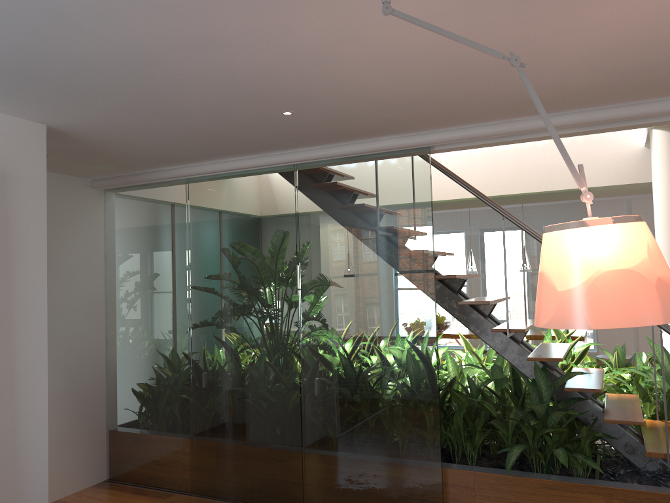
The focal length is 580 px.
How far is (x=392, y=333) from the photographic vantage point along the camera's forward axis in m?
3.51

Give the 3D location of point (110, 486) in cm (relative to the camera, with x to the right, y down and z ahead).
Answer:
(-170, 177, 439)

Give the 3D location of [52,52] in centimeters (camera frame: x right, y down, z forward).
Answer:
(-101, -71, 207)

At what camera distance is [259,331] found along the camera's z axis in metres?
3.93

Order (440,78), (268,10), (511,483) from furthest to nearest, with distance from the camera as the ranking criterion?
(511,483), (440,78), (268,10)

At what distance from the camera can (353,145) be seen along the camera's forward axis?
3555mm

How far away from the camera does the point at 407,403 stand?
11.4ft

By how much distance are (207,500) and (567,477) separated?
2.38 meters

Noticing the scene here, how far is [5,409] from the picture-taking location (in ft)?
8.91

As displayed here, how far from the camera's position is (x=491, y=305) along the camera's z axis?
3.83m

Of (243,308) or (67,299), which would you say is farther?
(67,299)

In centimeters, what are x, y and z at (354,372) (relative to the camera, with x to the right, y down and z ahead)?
(12, 76, 361)

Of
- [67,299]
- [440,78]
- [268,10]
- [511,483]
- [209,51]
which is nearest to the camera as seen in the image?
[268,10]

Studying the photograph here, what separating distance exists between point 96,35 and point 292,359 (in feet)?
7.90

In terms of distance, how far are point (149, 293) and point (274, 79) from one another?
99.4 inches

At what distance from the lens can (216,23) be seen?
1.88 meters

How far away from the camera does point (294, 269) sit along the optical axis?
3.83 m

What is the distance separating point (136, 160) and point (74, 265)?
1050mm

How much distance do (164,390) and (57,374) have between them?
76 centimetres

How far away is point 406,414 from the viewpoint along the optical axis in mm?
3462

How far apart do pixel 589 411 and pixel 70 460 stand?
3.59 m

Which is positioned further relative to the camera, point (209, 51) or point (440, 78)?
point (440, 78)

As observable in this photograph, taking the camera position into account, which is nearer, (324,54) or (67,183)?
(324,54)
